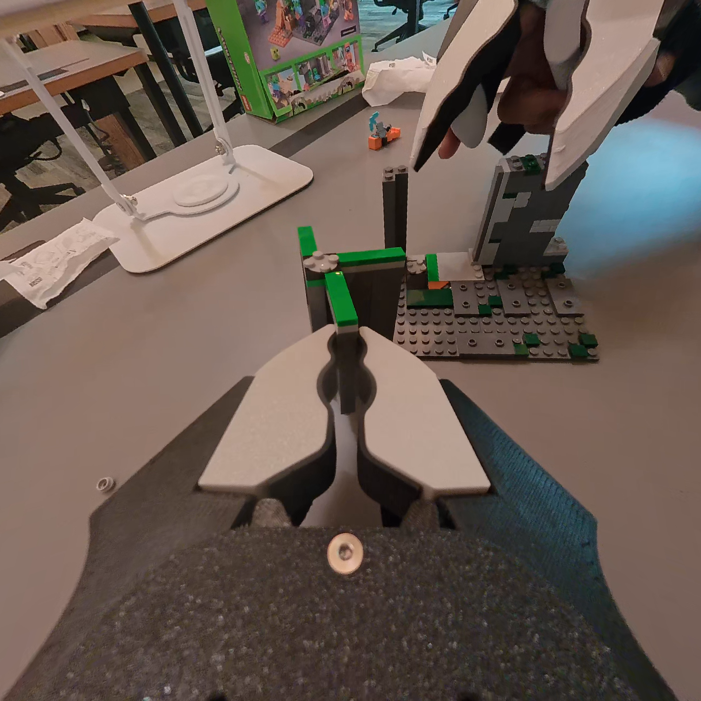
[request] camera to the studded grey baseplate at (493, 326) distance pls
Round it. Tell me briefly.
[reply] It's roughly 0.20 metres from the lens.
[request] Which sits closer to the camera, the green set box at (303, 57) or pixel (598, 90), in this frame? Tell me briefly.
[reply] Pixel (598, 90) is closer.
[request] Distance of pixel (598, 90) relative to the grey table at (190, 379)? Round it. Tell me briefly.
[reply] Somewhere around 0.26 metres.
[request] For my depth test, please say which of pixel (190, 147) and the grey table at (190, 379) is the farther object. Tell me briefly.
[reply] Pixel (190, 147), by depth.
